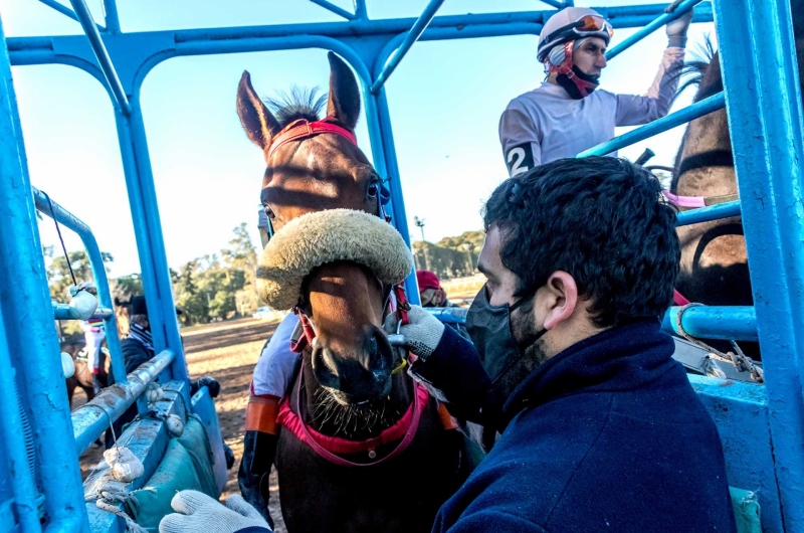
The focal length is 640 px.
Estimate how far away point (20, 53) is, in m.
2.171
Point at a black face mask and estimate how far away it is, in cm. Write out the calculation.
Pixel: (495, 334)
Edges: (484, 287), (504, 375)
Span in pixels = √((504 − 484)² + (375 − 287)²) = 90 px
Real span ≈ 14.5 cm
Distance from the camera = focal length × real span ÷ span in pixels = 640 × 14.5 ÷ 90 = 103.1 cm
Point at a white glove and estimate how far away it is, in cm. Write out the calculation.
Pixel: (417, 331)
Edges: (388, 315), (438, 342)
Span in pixels = √((438 − 388)² + (342 − 315)²) = 57 px
Real span ≈ 12.7 cm
Distance from the camera = focal length × real span ÷ span in pixels = 640 × 12.7 ÷ 57 = 142.6 cm
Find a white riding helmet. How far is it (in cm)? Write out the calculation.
Pixel: (572, 28)
Edges: (539, 39), (605, 19)
Span in pixels = √((605 − 539)² + (39 − 19)²) = 69 px
Real span ≈ 21.2 cm
Distance from the camera = focal length × real span ÷ span in pixels = 640 × 21.2 ÷ 69 = 196.6 cm
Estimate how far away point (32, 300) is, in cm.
82.8
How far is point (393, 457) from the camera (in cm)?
156.4
